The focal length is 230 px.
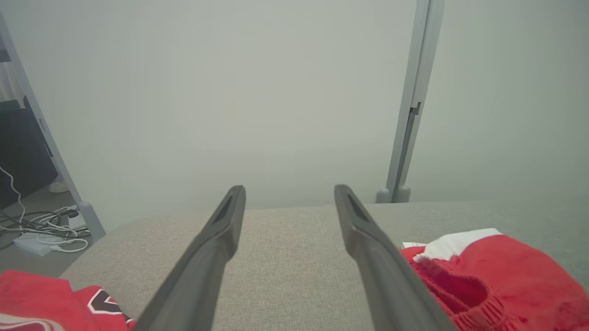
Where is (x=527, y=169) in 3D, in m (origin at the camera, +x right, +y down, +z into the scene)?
(0.764, -0.022, 0.708)

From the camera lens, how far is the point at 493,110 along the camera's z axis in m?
0.623

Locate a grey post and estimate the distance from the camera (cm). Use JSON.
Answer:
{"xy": [410, 115], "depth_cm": 63.1}

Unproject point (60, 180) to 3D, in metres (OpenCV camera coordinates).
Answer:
(-1.433, 0.029, 1.314)

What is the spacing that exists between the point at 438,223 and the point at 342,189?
1.119 feet

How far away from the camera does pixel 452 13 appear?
0.516m

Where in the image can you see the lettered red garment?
(46, 299)

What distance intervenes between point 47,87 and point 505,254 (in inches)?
37.78

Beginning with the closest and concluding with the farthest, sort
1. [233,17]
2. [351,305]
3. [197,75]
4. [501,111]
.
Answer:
1. [351,305]
2. [233,17]
3. [197,75]
4. [501,111]

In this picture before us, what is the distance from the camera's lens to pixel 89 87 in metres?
0.547

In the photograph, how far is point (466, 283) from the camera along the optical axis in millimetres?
177

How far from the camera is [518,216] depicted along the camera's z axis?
14.56 inches

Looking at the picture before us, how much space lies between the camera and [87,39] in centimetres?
50.0

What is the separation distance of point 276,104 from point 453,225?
46.8 cm

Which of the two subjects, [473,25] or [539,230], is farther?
[473,25]

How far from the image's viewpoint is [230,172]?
2.212 ft

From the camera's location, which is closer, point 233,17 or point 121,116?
point 233,17

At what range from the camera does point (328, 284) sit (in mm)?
257

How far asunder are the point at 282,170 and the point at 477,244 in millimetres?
505
